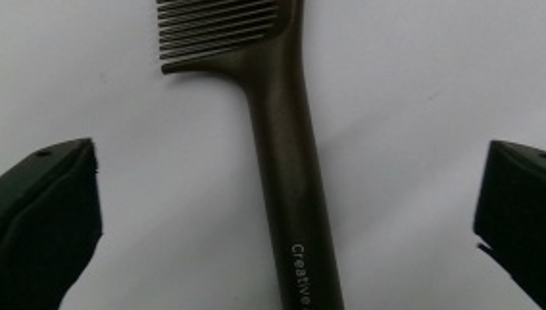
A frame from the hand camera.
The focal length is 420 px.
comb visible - True.
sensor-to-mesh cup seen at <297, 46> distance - No mesh cup visible.
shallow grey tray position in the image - No shallow grey tray in view.
